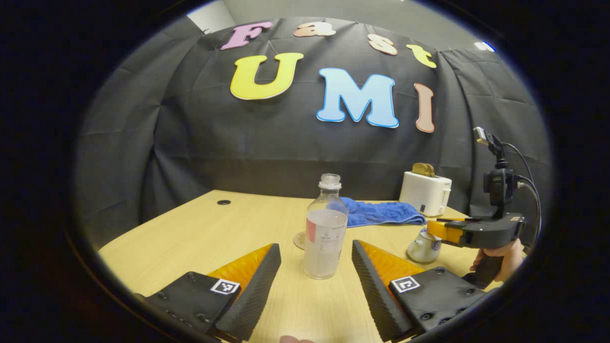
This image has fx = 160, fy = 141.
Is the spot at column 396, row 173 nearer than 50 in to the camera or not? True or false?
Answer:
true
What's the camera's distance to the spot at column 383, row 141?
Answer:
The spot at column 383, row 141 sits about 25.8 in away.
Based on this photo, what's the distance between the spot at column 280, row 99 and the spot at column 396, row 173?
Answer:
About 26.0 in apart.
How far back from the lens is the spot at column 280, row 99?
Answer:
The spot at column 280, row 99 sits about 24.3 in away.
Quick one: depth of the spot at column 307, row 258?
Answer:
Roughly 8.9 in from the viewpoint.
